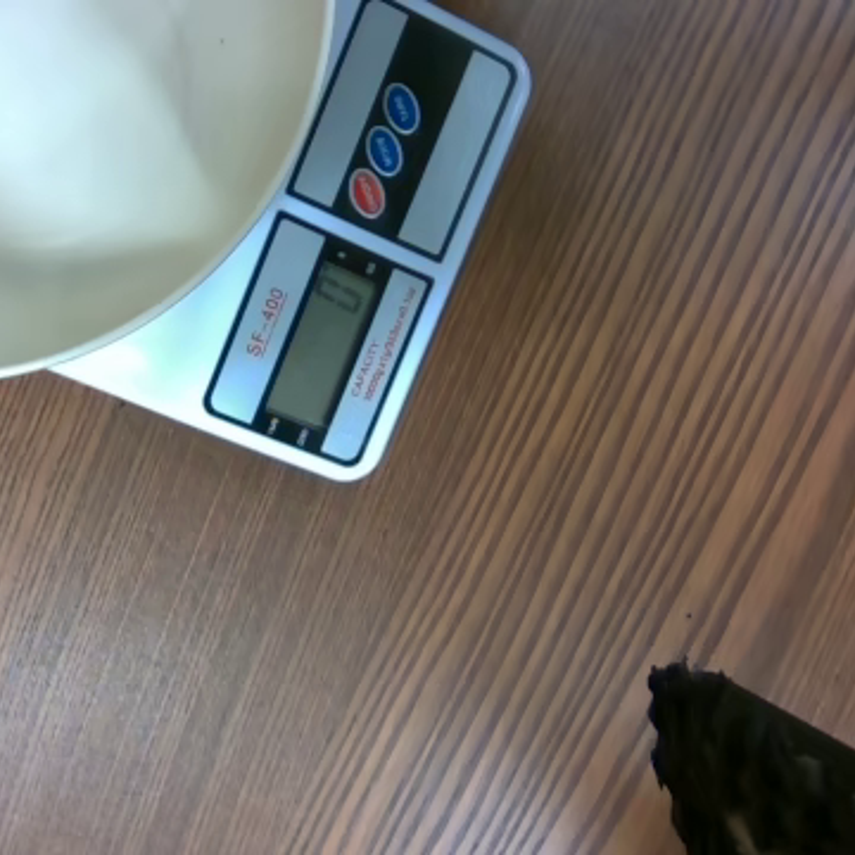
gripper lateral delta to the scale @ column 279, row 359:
1.2 centimeters left
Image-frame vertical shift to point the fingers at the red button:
up
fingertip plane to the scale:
16.4 centimeters
